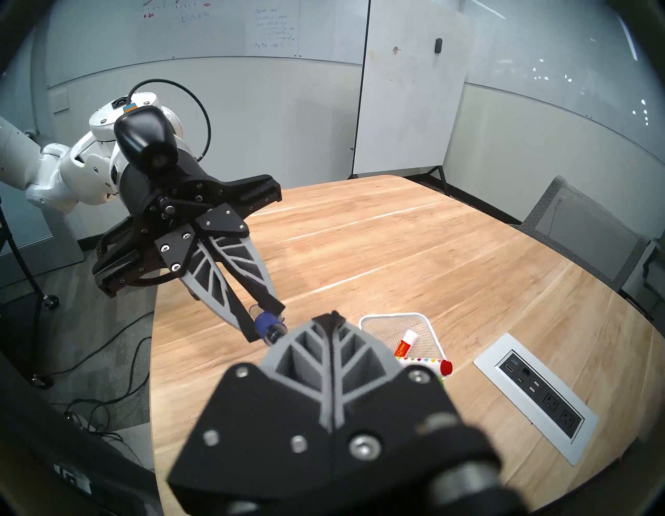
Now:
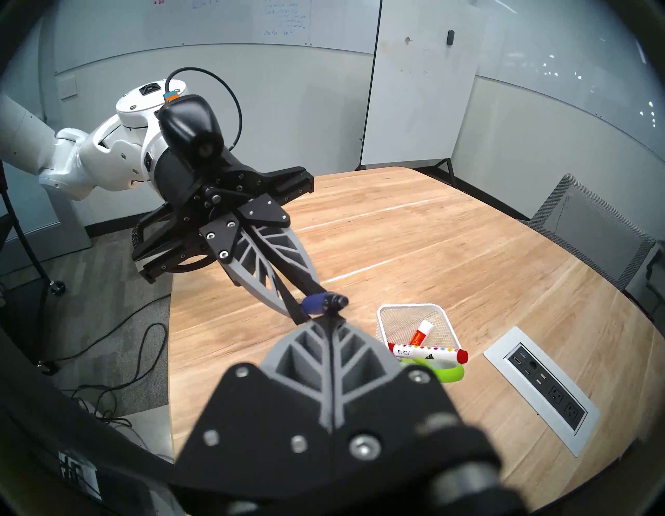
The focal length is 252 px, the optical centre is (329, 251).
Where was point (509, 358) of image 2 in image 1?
[501, 366]
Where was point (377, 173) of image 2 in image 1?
[367, 182]
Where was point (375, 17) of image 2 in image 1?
[363, 27]
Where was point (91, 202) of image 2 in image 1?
[82, 215]
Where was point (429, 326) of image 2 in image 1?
[414, 336]
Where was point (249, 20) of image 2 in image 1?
[239, 33]
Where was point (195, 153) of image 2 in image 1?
[149, 163]
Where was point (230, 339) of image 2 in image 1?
[212, 353]
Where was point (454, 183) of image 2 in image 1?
[446, 189]
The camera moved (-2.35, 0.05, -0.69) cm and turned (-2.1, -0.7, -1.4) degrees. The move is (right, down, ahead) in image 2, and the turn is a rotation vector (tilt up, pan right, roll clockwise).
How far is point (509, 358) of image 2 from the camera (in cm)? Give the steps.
Same point in image 1: (501, 366)
Lens distortion: too large to triangulate
Depth by eye ~ 40.1 cm
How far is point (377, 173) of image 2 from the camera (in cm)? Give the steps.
Same point in image 1: (367, 182)
Lens distortion: small
With the camera's turn undone = (367, 182) rotated by (2.1, 0.7, 1.4) degrees = (372, 173)
Disparity in x = 372 - 377 = -5 px, too small to triangulate
Depth by eye ~ 102.8 cm
